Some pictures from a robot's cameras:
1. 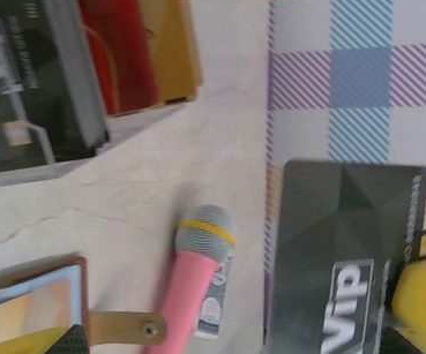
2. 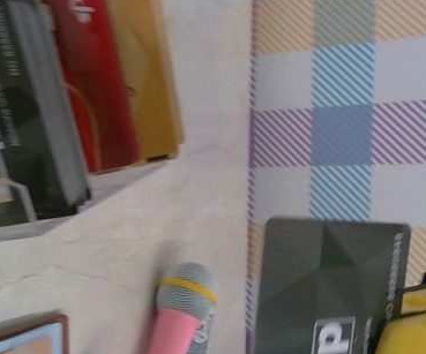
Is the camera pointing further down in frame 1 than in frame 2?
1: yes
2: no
1
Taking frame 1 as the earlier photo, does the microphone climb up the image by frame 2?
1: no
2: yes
1
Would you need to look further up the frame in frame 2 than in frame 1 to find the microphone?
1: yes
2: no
2
